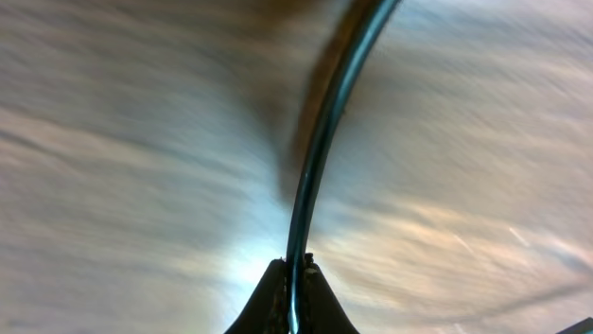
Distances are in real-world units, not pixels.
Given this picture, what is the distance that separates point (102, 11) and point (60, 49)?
16 mm

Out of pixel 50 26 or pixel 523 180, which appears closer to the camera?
pixel 50 26

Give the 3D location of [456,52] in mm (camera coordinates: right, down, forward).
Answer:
(35, -25, 67)

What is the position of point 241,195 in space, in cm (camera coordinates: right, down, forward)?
(-1.8, 0.9, 10.1)

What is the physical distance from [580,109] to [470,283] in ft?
0.29

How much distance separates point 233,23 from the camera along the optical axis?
6.5cm

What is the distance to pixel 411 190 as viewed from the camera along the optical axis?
9.7 centimetres

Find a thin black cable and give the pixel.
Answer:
[317, 159]

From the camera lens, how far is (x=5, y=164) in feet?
0.31

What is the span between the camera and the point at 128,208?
0.11m

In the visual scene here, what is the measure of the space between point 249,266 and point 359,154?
0.07 meters

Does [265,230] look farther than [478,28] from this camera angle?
Yes

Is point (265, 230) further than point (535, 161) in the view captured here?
Yes

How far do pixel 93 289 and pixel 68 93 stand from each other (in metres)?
0.12

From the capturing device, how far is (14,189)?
0.339 feet

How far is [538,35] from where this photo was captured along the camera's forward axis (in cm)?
6.4

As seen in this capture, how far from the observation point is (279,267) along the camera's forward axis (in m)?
0.09

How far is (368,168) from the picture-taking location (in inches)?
3.60
